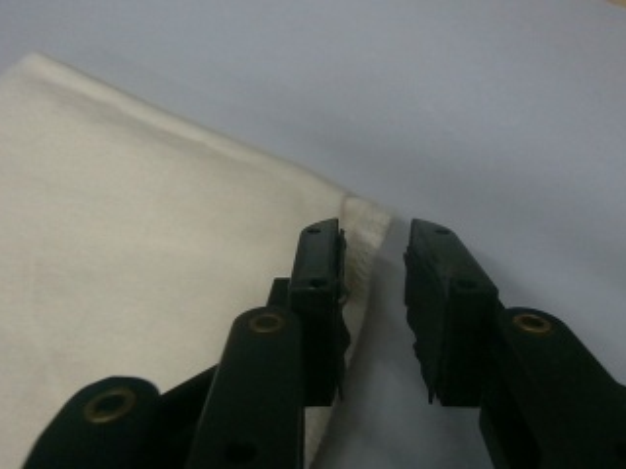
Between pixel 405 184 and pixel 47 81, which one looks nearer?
pixel 405 184

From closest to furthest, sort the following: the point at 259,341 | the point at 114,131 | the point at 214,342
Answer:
1. the point at 259,341
2. the point at 214,342
3. the point at 114,131

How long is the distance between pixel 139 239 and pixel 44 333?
3.6 centimetres

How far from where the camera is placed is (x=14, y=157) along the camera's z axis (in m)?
0.15

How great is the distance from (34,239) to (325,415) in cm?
10.4

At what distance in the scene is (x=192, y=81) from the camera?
15.6 cm

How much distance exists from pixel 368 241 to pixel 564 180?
7.0cm

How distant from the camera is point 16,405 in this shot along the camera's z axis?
4.52 inches

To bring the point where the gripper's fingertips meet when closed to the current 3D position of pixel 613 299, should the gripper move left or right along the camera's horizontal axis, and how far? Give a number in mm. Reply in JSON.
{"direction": "right", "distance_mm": 69}

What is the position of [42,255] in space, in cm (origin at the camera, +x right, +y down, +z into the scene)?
(-8.2, 0.6, 13.3)

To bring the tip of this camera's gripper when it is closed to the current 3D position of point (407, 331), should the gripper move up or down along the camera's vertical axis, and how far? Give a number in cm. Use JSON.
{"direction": "down", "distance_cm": 2.0}

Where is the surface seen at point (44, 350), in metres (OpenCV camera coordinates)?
(-0.066, 0.029, 0.108)

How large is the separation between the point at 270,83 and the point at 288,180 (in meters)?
0.04

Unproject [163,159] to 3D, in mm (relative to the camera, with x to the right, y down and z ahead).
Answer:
(-49, -25, 143)

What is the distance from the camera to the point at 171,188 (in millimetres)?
138

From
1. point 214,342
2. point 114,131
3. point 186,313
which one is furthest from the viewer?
point 114,131

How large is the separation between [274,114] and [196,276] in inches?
2.44

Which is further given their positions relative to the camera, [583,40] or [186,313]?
[583,40]

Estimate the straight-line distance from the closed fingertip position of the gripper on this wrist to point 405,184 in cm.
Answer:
3.5

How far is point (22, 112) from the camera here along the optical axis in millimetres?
157

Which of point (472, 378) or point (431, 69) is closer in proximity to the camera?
point (472, 378)

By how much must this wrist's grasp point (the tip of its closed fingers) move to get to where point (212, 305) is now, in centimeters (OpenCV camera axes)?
(-4.2, 1.3, 0.8)

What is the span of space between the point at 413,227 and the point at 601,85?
104mm

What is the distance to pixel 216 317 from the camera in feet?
0.36

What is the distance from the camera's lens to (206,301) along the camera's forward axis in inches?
4.83

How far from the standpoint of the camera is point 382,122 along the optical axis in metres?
0.14

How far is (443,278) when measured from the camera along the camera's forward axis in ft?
0.25
